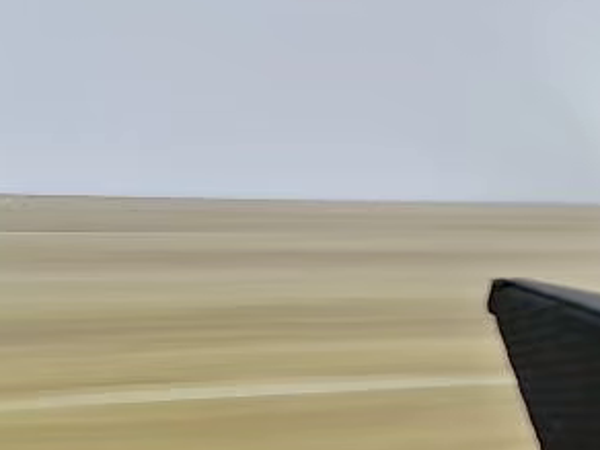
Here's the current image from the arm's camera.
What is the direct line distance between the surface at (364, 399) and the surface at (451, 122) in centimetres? 50.3 cm
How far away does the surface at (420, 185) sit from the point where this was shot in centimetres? Roughly 77.0 cm.
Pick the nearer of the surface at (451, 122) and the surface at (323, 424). The surface at (323, 424) is the nearer one.
